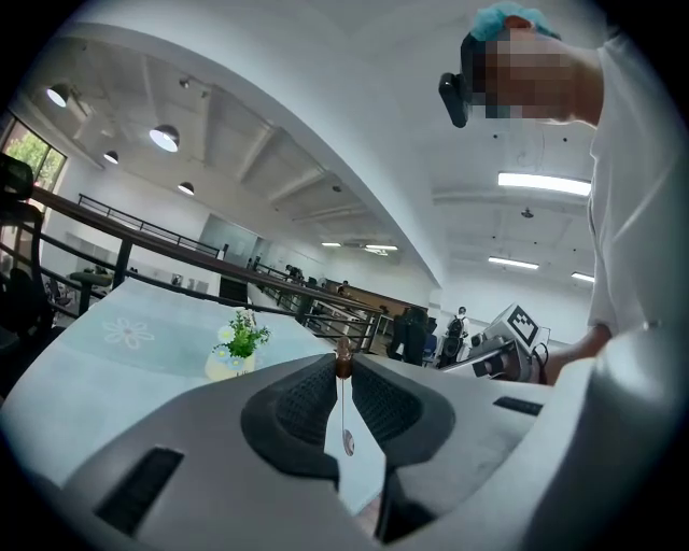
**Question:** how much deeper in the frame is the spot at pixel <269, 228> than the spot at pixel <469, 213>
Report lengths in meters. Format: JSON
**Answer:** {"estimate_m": 2.77}

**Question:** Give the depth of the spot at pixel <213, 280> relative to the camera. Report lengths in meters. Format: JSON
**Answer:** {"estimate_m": 3.83}

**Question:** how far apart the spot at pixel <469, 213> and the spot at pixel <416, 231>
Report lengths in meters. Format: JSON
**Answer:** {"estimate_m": 1.72}

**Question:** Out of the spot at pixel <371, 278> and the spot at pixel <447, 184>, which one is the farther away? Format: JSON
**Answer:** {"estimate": "spot at pixel <371, 278>"}

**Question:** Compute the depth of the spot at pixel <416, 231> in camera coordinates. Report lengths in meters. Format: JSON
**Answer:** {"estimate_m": 2.60}

